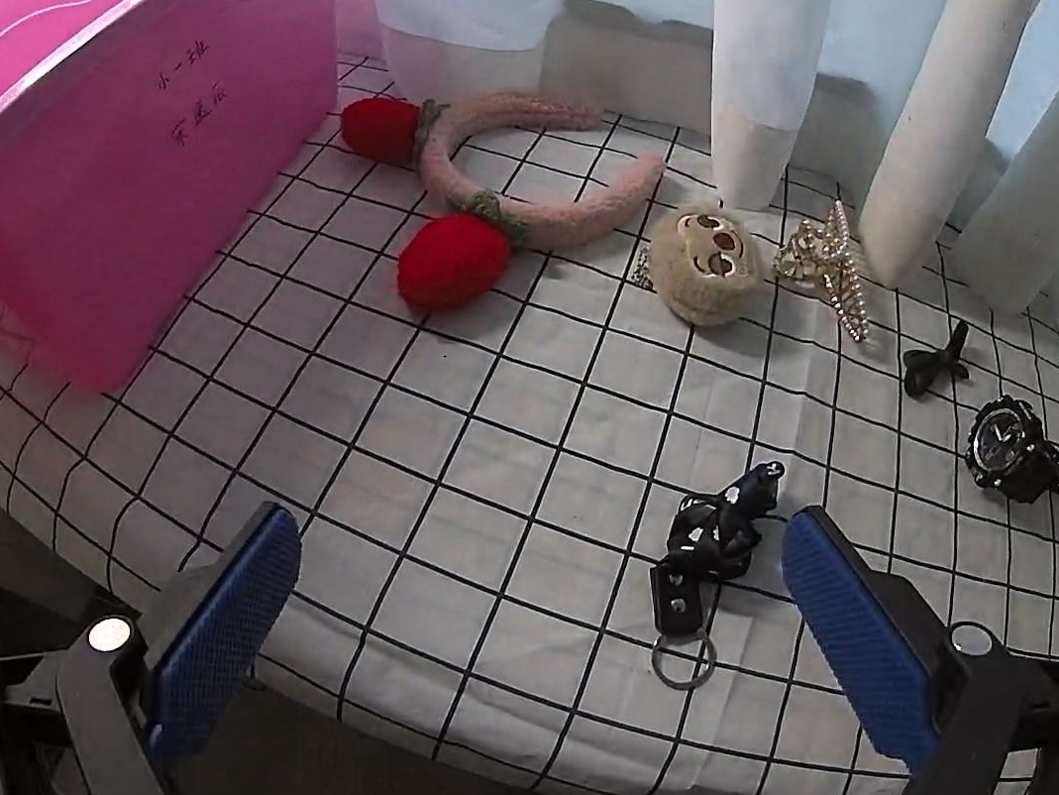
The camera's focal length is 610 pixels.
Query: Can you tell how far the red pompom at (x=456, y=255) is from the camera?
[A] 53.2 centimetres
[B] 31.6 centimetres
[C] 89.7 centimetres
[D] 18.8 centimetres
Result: B
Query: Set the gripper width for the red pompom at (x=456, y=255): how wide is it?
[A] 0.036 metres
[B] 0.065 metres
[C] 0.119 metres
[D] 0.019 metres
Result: B
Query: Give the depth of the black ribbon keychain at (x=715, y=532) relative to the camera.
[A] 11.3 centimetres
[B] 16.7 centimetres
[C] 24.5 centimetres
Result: C
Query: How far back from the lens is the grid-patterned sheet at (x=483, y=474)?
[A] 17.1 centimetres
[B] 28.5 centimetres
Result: B
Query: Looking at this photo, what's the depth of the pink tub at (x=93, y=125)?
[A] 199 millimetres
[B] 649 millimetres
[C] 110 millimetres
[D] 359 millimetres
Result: A
